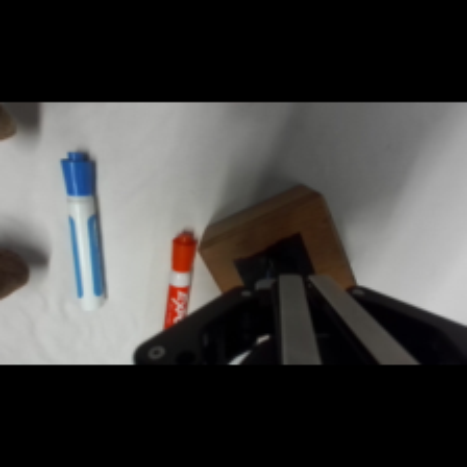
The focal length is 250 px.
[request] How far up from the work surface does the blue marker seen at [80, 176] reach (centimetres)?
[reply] 1.5 centimetres
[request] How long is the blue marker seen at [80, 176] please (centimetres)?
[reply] 11.8 centimetres
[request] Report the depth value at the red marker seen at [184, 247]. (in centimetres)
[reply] 18.5 centimetres
